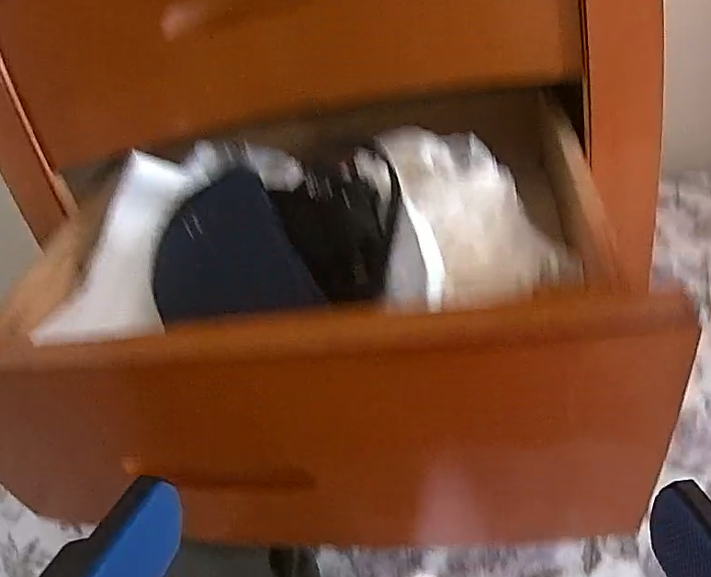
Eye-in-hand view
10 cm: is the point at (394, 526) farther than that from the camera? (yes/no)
Yes.

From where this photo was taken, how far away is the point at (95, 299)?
~34.0 cm.

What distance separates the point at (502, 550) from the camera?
~36.0 cm.

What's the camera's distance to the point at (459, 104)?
~42.4 cm.

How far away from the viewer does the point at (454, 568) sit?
~36.0 cm.

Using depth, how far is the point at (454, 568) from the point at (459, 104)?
~35.0 cm.

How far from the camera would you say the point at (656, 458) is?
~18.8 cm.

